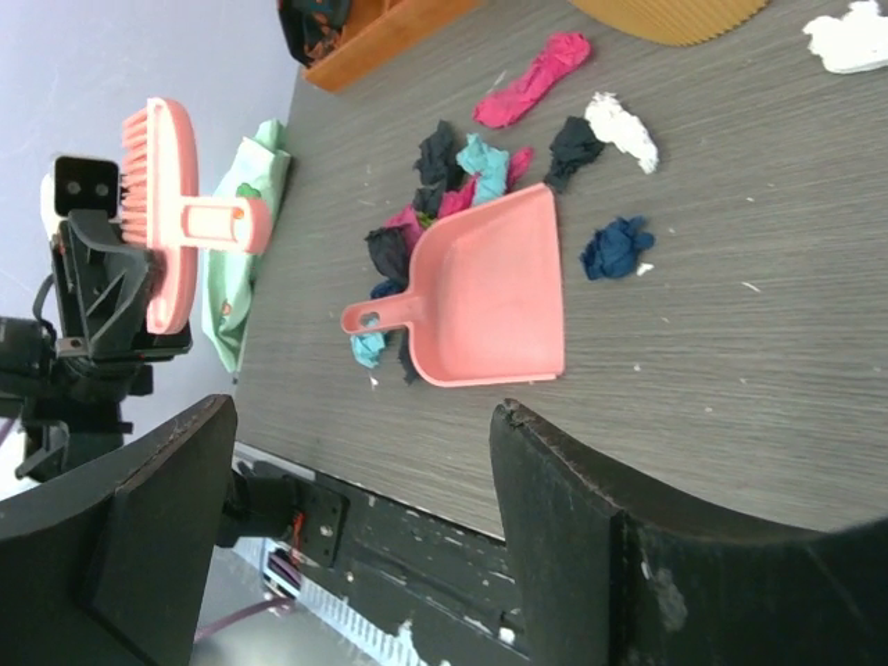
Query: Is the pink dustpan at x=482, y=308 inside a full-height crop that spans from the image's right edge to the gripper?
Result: yes
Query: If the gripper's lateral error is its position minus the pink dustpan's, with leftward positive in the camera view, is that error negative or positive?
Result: positive
